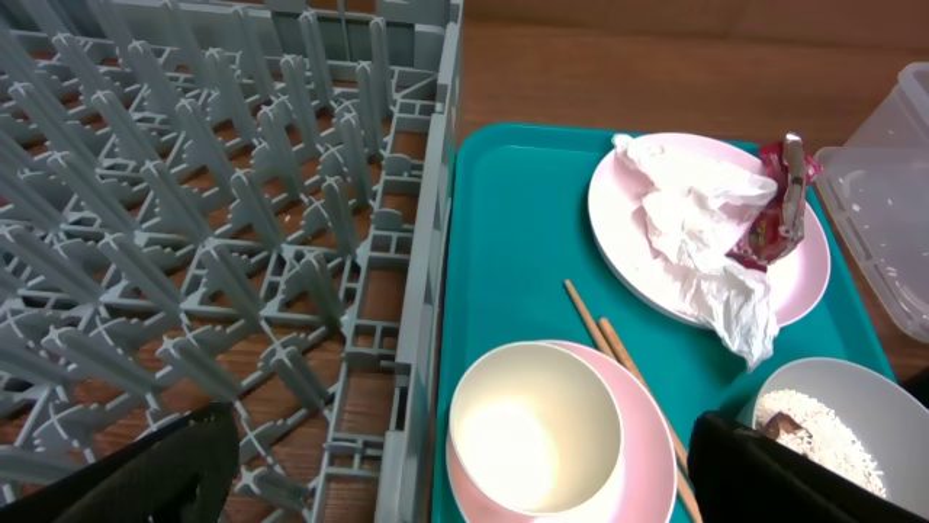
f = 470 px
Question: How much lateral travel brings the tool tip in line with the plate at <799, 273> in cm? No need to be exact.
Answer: right by 25

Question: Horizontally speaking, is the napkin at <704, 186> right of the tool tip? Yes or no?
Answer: Yes

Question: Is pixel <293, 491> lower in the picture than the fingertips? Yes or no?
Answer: Yes

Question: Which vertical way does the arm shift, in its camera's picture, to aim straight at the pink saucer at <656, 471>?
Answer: down

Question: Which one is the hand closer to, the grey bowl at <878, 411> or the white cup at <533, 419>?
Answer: white cup

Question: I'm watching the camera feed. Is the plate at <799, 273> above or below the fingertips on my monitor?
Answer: Above

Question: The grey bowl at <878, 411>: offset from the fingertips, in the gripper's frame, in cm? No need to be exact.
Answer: right by 25, down by 13, forward by 14

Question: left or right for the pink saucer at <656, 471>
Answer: right

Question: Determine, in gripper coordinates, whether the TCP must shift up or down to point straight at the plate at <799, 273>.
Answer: down

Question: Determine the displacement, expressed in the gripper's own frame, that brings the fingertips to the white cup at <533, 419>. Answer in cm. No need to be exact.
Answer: right by 3, down by 8, forward by 9

